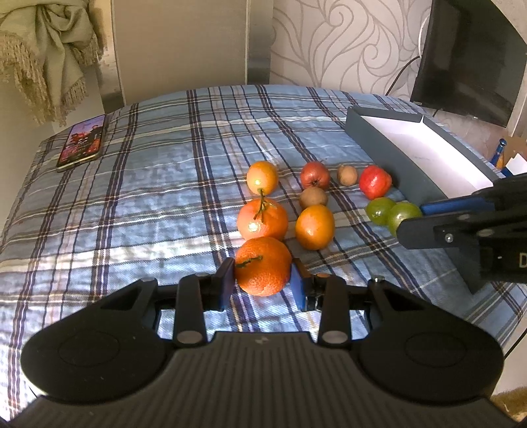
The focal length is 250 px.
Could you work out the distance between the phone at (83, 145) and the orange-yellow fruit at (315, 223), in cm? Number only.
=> 35.4
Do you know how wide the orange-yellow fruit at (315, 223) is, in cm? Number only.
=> 3.0
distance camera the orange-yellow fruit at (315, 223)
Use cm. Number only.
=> 18.0
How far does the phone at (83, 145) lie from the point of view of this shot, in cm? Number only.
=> 29.7
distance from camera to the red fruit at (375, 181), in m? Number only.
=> 0.225
